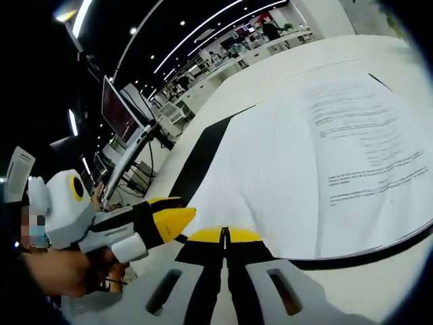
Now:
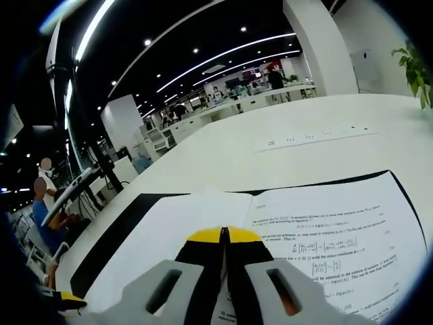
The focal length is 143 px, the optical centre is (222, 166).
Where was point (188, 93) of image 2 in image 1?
[185, 64]
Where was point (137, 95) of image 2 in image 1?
[136, 81]
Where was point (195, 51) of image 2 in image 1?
[182, 23]
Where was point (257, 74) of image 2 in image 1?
[250, 29]
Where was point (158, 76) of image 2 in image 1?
[152, 57]
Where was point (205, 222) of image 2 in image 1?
[278, 106]
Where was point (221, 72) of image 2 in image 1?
[213, 36]
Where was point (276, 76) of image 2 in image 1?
[270, 27]
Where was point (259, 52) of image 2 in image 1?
[245, 8]
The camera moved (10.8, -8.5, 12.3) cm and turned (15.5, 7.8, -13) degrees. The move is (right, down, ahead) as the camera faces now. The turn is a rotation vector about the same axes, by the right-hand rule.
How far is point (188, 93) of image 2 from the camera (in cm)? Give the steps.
Match in image 1: (185, 64)
Lens distortion: too large to triangulate
Depth ≈ 521.9 cm
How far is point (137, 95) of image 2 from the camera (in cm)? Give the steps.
Match in image 1: (136, 81)
Lens distortion: too large to triangulate
Depth ≈ 417.0 cm
